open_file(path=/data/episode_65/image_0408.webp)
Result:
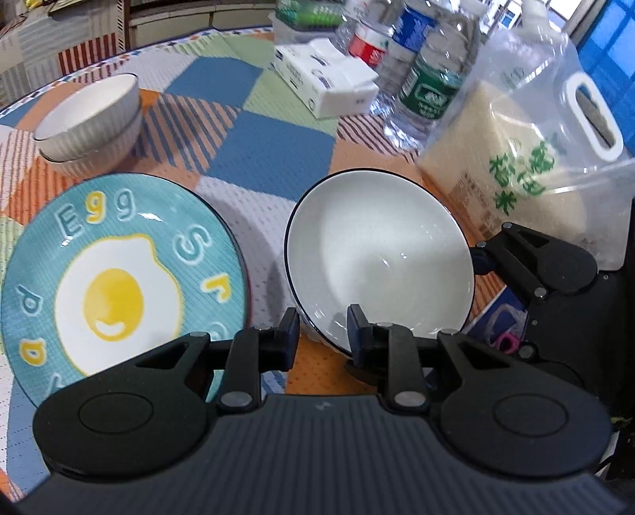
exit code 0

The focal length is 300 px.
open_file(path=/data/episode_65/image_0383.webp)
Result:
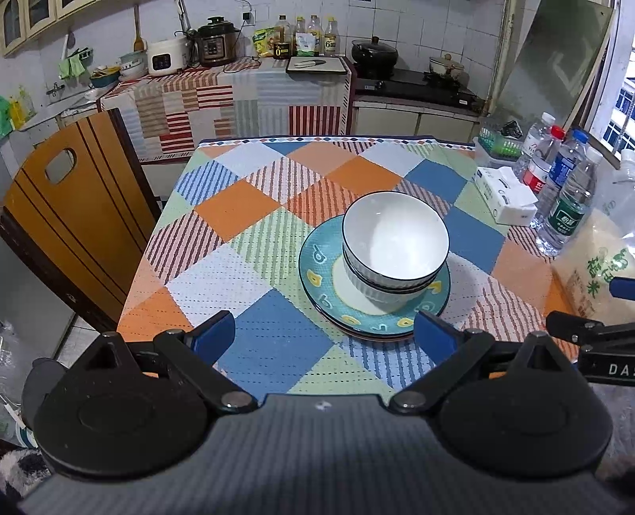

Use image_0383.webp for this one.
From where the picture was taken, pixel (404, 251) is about 326mm away.
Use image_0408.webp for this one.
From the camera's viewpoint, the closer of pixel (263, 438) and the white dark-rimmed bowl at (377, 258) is pixel (263, 438).
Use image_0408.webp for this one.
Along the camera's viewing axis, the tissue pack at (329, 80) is 327mm out.
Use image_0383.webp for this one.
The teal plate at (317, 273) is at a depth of 381mm.
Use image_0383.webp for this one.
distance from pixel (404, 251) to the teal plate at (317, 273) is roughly 115mm
